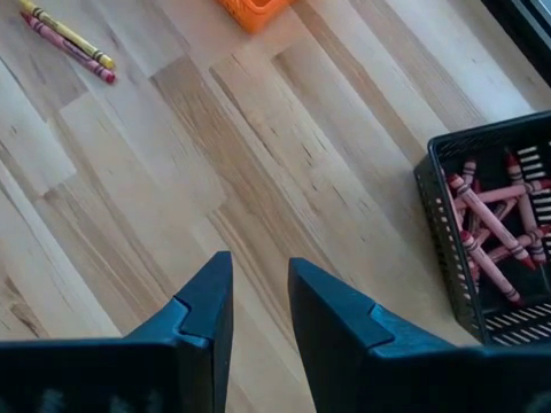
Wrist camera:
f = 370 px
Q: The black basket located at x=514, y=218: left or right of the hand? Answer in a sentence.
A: That's right.
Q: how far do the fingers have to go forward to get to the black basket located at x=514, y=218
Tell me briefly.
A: Looks like 7 in.
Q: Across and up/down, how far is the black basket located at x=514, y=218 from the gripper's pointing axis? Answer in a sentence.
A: The gripper should go 9 in to the right and 2 in down.
